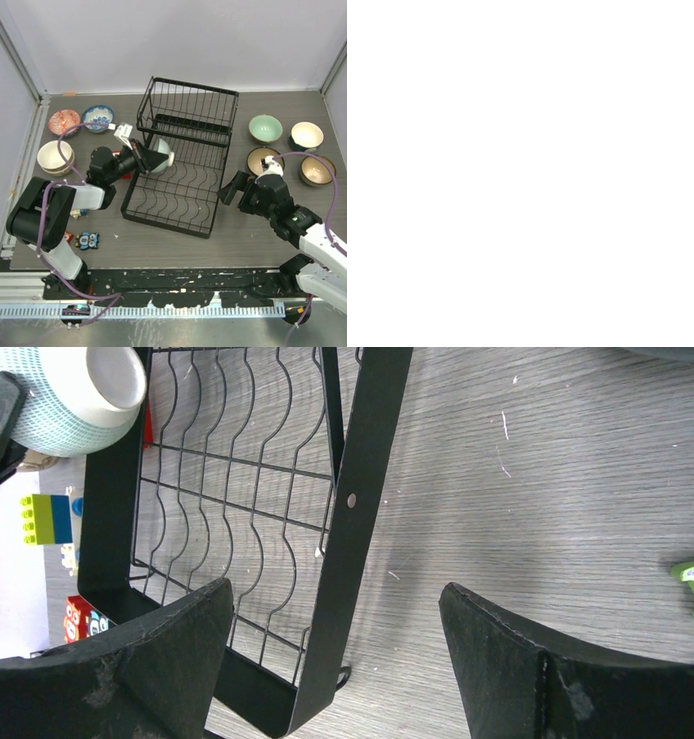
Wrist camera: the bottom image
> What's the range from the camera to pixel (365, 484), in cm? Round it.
The camera is 21cm from pixel (365, 484).
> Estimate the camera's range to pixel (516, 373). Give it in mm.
It's about 195mm away.
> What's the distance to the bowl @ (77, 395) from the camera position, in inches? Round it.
8in from the camera.
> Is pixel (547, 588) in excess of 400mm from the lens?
No
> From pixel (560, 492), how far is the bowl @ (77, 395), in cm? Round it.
~29cm
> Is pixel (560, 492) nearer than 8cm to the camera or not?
No
